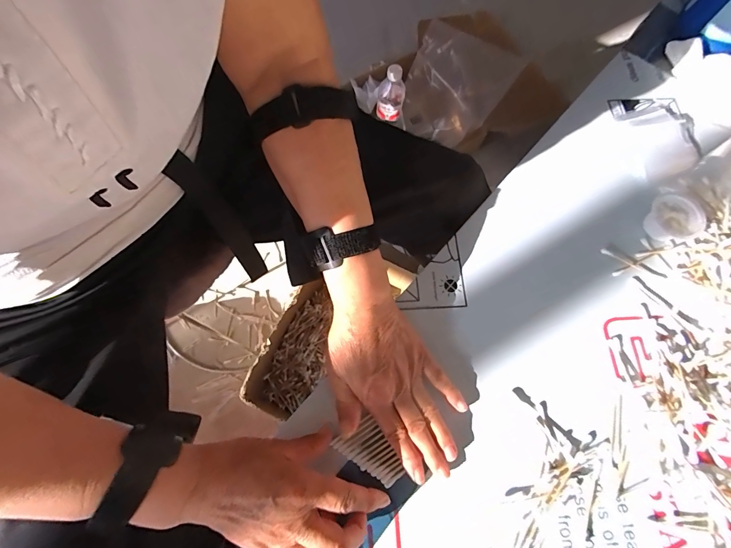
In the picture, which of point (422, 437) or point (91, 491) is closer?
point (91, 491)

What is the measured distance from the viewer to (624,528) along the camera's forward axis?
31.1 centimetres

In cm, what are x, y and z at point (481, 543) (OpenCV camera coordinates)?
(9.9, 23.0, 30.7)

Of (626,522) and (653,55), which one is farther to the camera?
(653,55)

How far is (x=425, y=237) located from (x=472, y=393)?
0.662 feet

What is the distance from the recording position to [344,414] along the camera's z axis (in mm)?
315

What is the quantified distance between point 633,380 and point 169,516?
1.353 ft

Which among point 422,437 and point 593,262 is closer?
point 422,437

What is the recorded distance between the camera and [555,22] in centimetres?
140.8

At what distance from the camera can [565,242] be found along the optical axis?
0.426m

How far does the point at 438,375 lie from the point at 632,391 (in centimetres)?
18.8

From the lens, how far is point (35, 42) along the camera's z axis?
5.25 inches

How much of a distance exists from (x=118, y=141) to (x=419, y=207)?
33.7 cm

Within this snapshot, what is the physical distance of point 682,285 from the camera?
14.94 inches

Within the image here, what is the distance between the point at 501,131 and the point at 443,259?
65.0cm

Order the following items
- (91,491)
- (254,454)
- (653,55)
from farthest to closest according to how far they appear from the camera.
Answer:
(653,55), (254,454), (91,491)

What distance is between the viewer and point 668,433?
0.326 meters

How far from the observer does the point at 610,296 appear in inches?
14.91

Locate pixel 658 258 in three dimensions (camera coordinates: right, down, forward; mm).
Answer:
(319, -17, 392)

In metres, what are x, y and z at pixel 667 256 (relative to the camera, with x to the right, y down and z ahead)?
(0.330, -0.020, 0.393)

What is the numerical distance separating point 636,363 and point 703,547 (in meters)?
0.153

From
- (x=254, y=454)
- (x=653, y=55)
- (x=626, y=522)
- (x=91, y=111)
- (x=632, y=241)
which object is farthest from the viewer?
(x=653, y=55)

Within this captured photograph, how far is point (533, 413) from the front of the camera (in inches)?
13.37
